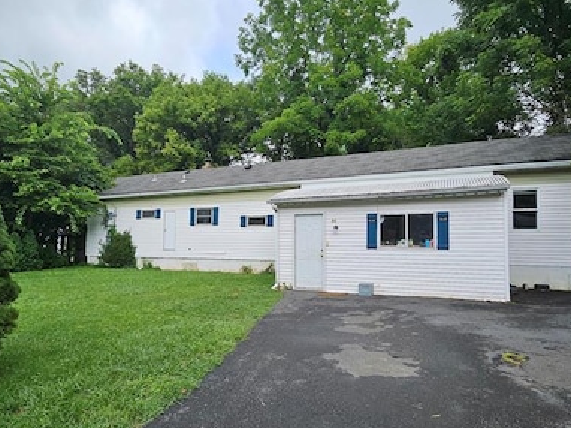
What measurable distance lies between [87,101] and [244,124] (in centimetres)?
1404

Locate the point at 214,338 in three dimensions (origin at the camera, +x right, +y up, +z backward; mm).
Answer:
(-1033, -1818, -5207)

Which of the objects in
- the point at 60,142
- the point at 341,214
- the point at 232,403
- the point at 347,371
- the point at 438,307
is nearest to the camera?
the point at 232,403

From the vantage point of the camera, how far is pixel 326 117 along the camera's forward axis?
22.1 m

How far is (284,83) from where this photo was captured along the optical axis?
2350 centimetres

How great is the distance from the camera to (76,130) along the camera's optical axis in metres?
15.9

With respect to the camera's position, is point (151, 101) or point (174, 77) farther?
point (174, 77)

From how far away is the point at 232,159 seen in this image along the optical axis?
26990 millimetres

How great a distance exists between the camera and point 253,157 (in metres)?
26.8

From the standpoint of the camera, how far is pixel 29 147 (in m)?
15.1

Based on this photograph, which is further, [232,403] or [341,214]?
[341,214]

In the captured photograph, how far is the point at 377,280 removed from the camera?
30.3 ft

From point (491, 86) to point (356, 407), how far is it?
56.9 feet

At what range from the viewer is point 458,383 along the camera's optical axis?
3.74m

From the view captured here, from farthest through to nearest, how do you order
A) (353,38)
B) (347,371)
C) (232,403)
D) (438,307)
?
(353,38), (438,307), (347,371), (232,403)

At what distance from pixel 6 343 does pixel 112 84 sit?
31.2 metres

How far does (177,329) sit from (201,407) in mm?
2576

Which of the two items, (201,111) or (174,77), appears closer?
(201,111)

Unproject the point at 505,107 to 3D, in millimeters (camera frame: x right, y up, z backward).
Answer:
(9672, 4645, -16481)

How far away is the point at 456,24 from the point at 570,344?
62.7 ft

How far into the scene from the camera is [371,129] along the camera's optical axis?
2141 centimetres

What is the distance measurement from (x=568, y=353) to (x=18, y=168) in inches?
694

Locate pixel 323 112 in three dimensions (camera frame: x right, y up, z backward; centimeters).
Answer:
(221, 585, -2188)
